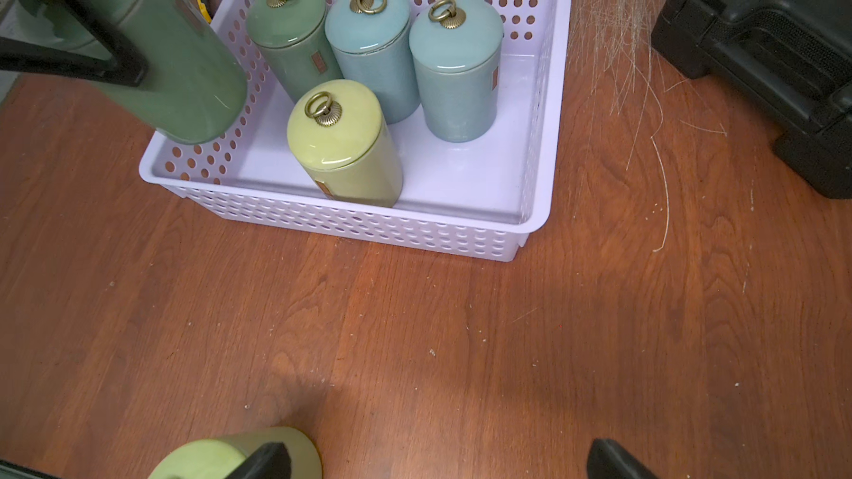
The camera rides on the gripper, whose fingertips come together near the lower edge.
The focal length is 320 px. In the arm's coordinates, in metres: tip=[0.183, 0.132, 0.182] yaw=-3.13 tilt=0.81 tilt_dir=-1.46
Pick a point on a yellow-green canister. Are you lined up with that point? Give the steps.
Yellow-green canister: at (339, 141)
Where the gripper would land if lowered vertically: (463, 424)
Error right in the image ≈ -0.087 m
Error up in the image ≈ 0.189 m
Image right, in the arm's axes = (cos(yaw), sin(yaw)) = (cos(-3.13), sin(-3.13)) = (-1.000, -0.012)
Image up, in the arm's axes = (-sin(yaw), cos(yaw)) = (0.012, -1.000)
Move = error right × image right + error up × image up = -0.087 × (-1.000, -0.012) + 0.189 × (0.012, -1.000) = (0.089, -0.188) m
New position = tip + move = (0.183, 0.132) + (0.089, -0.188) = (0.272, -0.056) m
Length of the move = √(0.089² + (-0.188)²) = 0.208 m
Lined up (within 0.02 m)? 0.208 ≥ 0.02, so no
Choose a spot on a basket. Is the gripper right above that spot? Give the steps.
Basket: at (472, 204)
Where the gripper would land if lowered vertically: (463, 424)
Error right in the image ≈ 0.012 m
Error up in the image ≈ 0.186 m
Image right, in the arm's axes = (cos(yaw), sin(yaw)) = (cos(-3.13), sin(-3.13)) = (-1.000, -0.012)
Image up, in the arm's axes = (-sin(yaw), cos(yaw)) = (0.012, -1.000)
Move = error right × image right + error up × image up = 0.012 × (-1.000, -0.012) + 0.186 × (0.012, -1.000) = (-0.010, -0.186) m
New position = tip + move = (0.183, 0.132) + (-0.010, -0.186) = (0.173, -0.054) m
Length of the move = √((-0.010)² + (-0.186)²) = 0.186 m
Lined up (within 0.02 m)? 0.186 ≥ 0.02, so no
